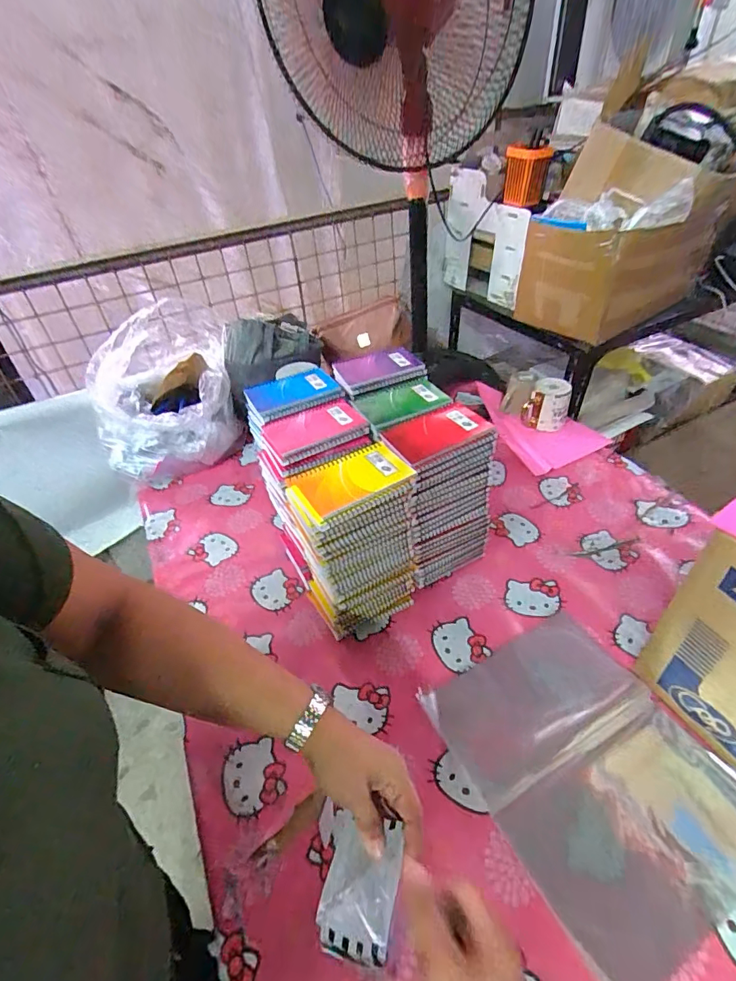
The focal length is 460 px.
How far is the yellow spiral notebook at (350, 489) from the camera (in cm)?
56.8
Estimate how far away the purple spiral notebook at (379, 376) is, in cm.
76.0
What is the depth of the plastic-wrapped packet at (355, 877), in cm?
37.9
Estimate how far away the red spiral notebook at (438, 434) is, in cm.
62.5
